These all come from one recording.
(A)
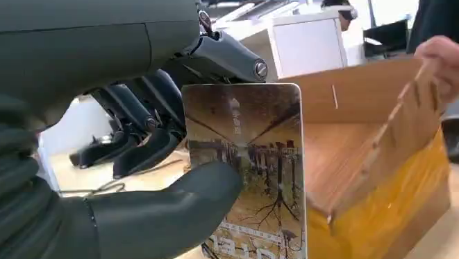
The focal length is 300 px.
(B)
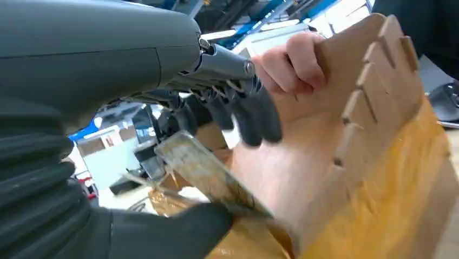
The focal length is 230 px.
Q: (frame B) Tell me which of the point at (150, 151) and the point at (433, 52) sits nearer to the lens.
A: The point at (433, 52)
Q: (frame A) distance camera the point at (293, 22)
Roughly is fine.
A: 56 cm
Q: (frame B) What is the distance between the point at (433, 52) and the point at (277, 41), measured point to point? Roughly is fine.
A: 37 cm
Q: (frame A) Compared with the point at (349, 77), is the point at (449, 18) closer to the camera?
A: No
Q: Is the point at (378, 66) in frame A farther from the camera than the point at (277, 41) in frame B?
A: No
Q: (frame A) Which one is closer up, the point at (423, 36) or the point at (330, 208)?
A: The point at (330, 208)
